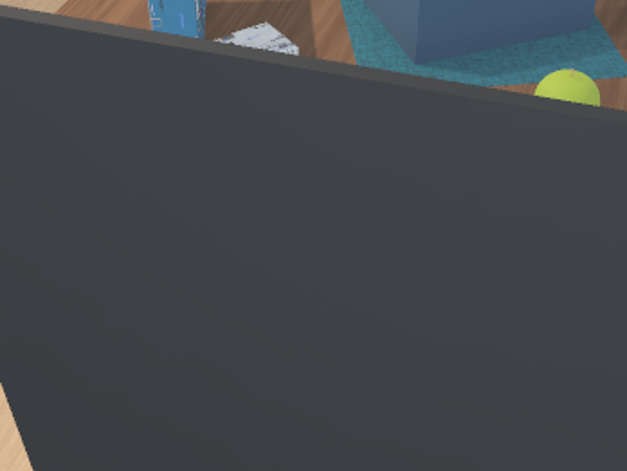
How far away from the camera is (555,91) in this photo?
3.497ft

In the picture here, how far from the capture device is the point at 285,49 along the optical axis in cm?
119.1

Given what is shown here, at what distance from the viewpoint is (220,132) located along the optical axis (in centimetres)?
95.2

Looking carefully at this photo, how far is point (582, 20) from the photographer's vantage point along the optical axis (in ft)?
4.16

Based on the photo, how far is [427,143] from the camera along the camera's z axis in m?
0.88

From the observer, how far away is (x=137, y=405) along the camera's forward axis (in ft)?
4.38

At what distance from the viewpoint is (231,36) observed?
1.21 metres

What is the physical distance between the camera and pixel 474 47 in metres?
1.23

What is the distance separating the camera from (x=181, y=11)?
113.9 centimetres
